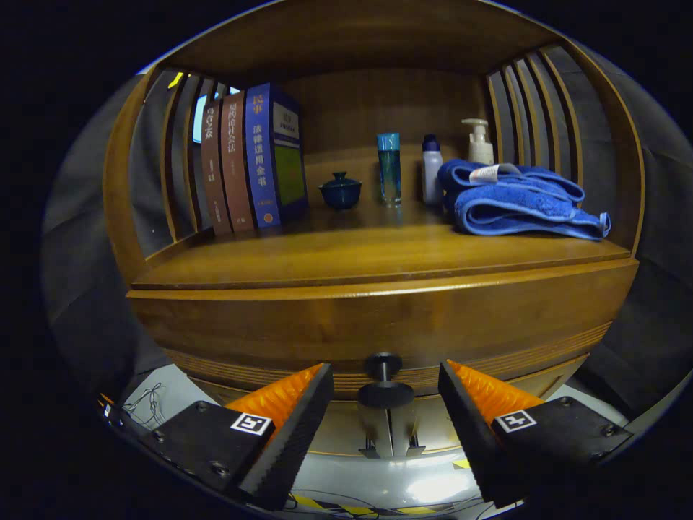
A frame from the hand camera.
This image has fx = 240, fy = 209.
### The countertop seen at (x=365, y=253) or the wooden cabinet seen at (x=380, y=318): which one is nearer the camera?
the wooden cabinet

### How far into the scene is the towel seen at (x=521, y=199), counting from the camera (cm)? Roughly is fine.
roughly 16 cm

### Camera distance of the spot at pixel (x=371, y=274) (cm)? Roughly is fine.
roughly 14 cm

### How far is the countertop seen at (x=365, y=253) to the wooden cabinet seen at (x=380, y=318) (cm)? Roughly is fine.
roughly 6 cm

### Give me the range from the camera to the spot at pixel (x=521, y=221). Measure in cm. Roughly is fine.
roughly 17 cm

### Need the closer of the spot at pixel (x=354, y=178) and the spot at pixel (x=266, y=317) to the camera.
the spot at pixel (x=266, y=317)

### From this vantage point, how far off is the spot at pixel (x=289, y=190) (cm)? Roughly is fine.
roughly 38 cm

